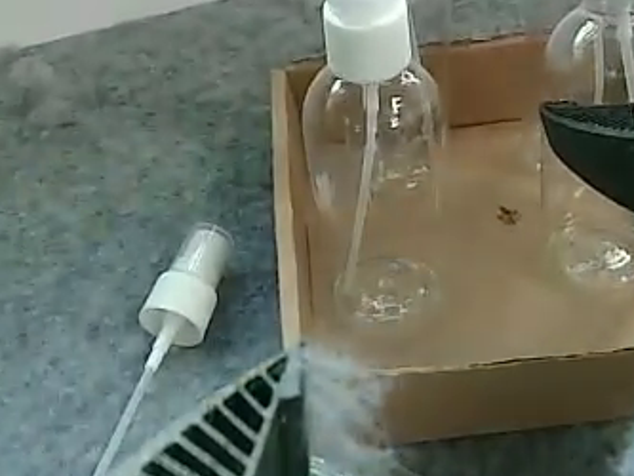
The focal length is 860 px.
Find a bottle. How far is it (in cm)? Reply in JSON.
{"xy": [374, 111], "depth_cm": 23.0}
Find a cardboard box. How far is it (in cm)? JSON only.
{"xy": [454, 377], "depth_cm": 23.2}
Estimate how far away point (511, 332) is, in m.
0.288
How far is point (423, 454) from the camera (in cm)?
25.9
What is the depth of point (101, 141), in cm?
37.7
